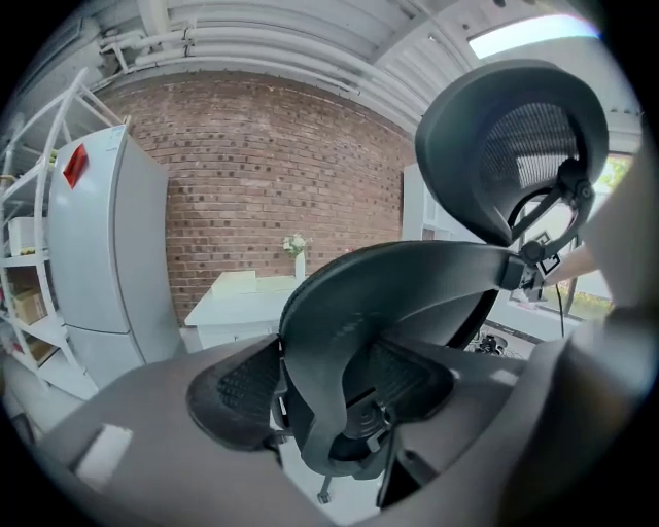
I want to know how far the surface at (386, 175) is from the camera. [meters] 1.516m.
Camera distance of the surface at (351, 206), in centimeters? Approximately 138.6cm.
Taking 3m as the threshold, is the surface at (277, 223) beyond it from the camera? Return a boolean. False
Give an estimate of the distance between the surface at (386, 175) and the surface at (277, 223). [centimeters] roughly 127.4cm
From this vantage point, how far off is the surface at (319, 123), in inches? Roughly 44.2in from the viewpoint.
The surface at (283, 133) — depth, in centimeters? Approximately 102.1cm.
